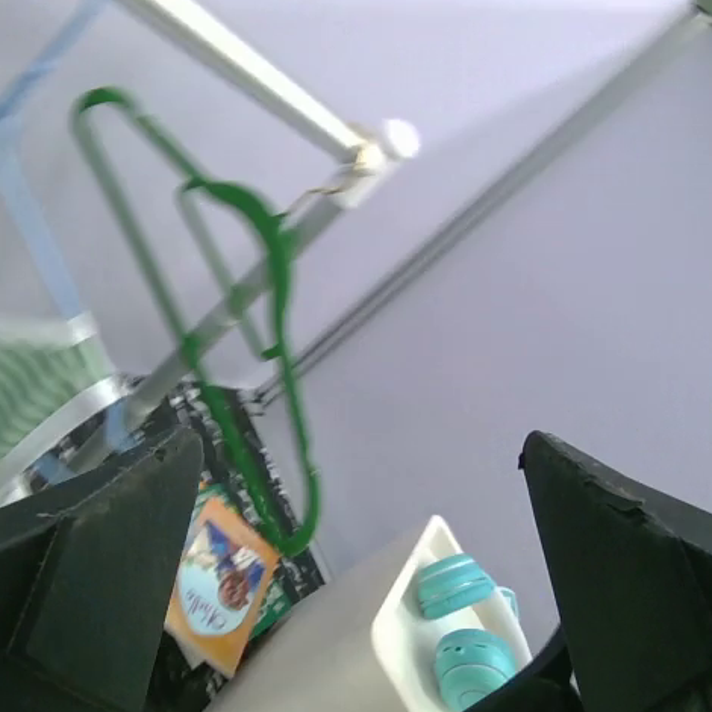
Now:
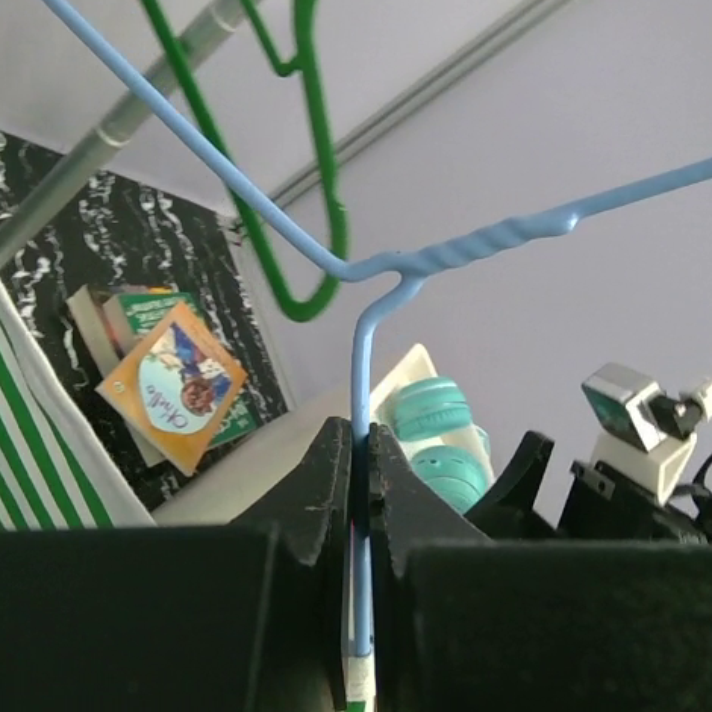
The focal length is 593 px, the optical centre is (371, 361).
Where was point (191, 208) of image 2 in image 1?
[216, 391]
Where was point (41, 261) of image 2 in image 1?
hidden
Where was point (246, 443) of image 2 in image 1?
[283, 629]
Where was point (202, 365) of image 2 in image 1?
[235, 557]
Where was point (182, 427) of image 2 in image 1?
[222, 627]
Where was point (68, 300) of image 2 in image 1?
hidden
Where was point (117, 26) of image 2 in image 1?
[140, 272]
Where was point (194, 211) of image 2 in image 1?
[218, 394]
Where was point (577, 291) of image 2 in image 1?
[582, 434]
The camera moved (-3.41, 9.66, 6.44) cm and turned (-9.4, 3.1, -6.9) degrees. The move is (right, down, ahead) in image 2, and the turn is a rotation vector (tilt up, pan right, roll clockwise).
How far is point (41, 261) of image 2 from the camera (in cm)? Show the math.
In image 1: hidden, so can't triangulate
Depth by eye ≈ 65.8 cm
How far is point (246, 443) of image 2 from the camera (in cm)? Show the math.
In image 1: (283, 629)
Lens distortion: small
Without the rotation = (283, 629) rotated by (9.4, -3.1, 6.9) degrees = (231, 508)
Parallax in y = 508 - 443 = 65 px
Pixels from centre = 508 - 361 = 147 px
Depth = (focal length * move down - pixels from centre * move ahead) / parallax = (593 * 9.66 - 147 * 6.44) / 65 = (5728.38 - 946.68) / 65 = 4781.7 / 65 = 73.6 cm
